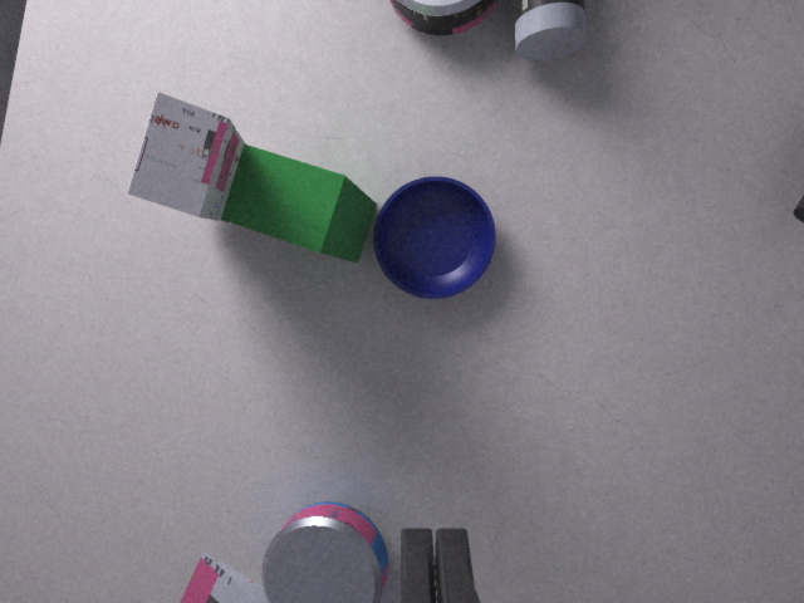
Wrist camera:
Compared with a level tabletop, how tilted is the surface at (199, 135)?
About 20°

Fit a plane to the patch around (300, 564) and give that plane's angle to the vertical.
About 90°

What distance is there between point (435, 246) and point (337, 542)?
About 21.3 cm

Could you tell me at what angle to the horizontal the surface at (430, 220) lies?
About 0°

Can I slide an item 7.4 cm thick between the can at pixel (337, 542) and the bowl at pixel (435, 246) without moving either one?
Yes

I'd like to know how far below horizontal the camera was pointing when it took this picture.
About 81°

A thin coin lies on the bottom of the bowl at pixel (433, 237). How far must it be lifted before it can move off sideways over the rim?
About 1.9 cm

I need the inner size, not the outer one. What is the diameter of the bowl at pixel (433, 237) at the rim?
About 7.7 cm

